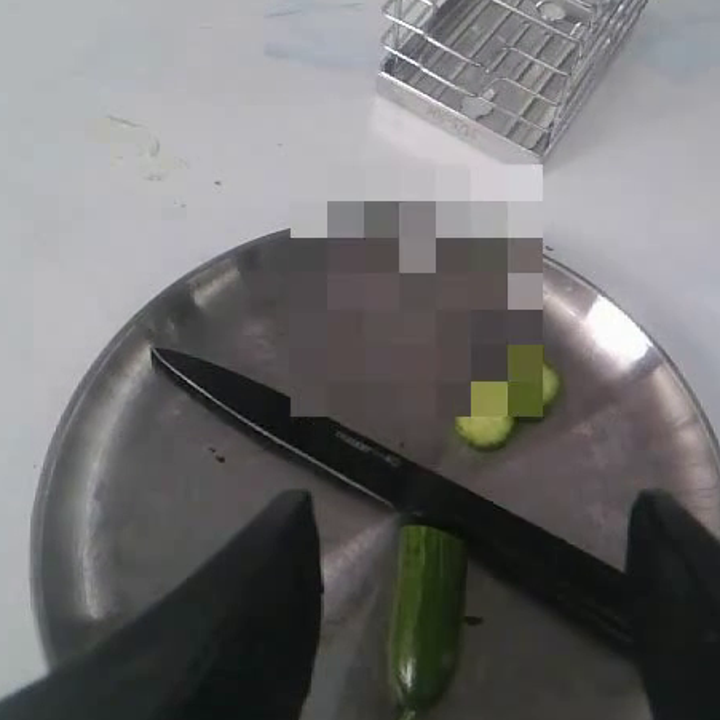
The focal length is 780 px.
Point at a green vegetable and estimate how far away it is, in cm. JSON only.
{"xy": [427, 620], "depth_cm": 27.2}
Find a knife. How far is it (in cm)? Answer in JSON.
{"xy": [583, 588], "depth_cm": 30.2}
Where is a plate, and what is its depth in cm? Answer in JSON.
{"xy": [150, 481], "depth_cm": 29.7}
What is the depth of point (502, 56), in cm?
47.6
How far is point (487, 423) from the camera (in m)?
0.331
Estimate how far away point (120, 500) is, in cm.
29.1
